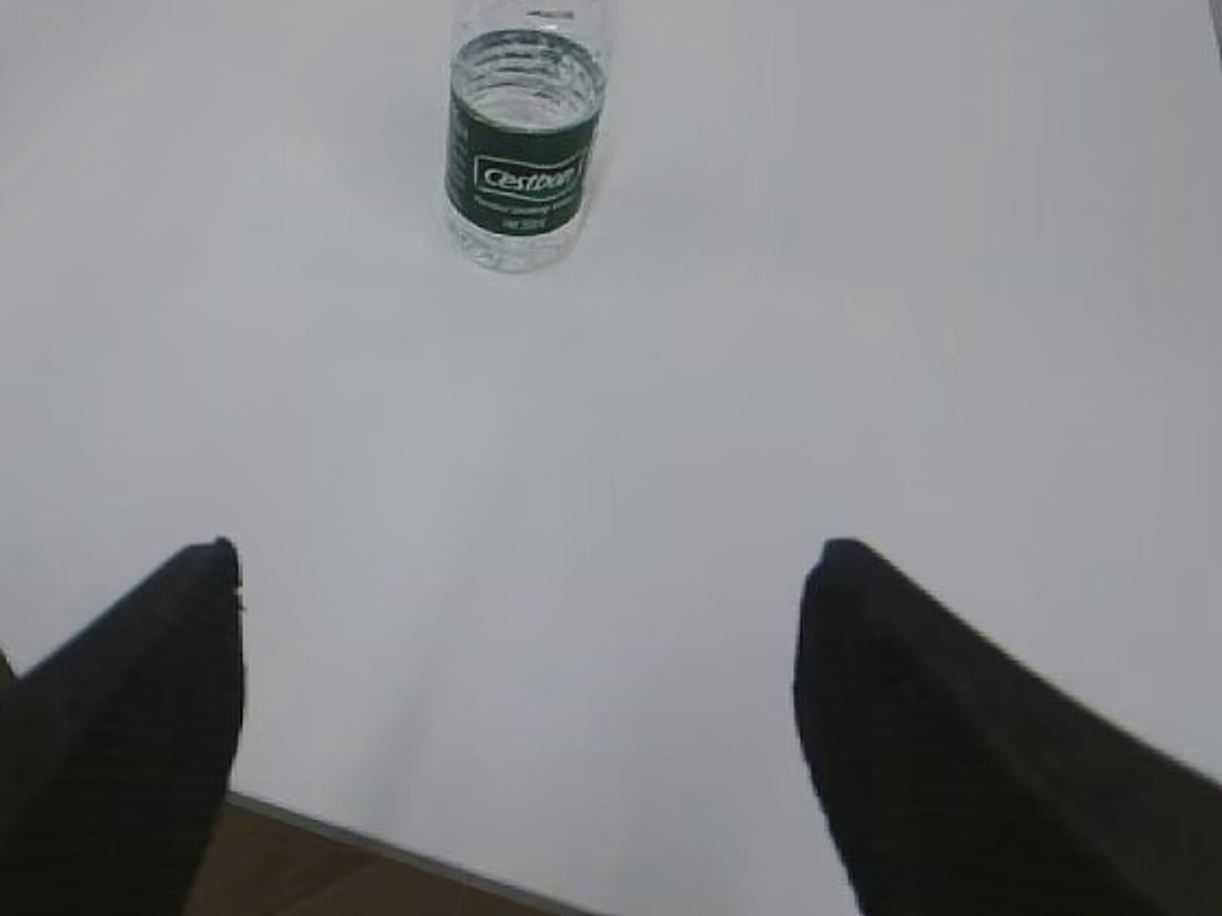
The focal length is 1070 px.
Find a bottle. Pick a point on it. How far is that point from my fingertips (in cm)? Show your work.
Where the fingertips would meet: at (517, 577), depth ≈ 12.1 cm
Bottle: at (534, 14), depth ≈ 36.5 cm
Forward = object depth - fingertip depth = 36.5 - 12.1 = 24.4 cm
Right of the fingertips ≈ 0.4 cm
Down from the fingertips ≈ -14.0 cm
Distance = √(forward² + right² + down²) = √(24.4² + 0.4² + (-14.0)²) = 28.1 cm
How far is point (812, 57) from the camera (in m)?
0.556
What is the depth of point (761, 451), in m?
0.406
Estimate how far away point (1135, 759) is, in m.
0.076
